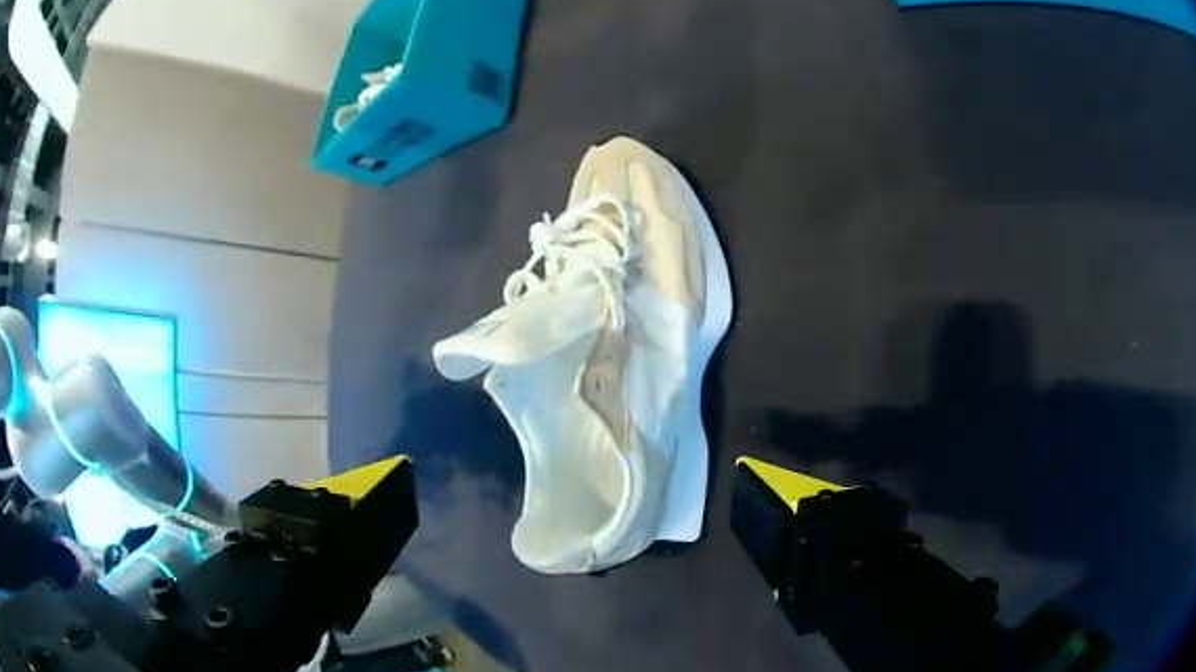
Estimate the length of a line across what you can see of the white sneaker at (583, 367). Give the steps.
Real span: about 15.6 cm
Edges: (498, 404), (730, 306)
Apparent span = sqrt((730 - 498)^2 + (404 - 306)^2) = 252 px
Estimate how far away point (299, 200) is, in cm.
155.9
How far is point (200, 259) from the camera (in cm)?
134.8
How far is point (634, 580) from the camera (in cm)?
30.1
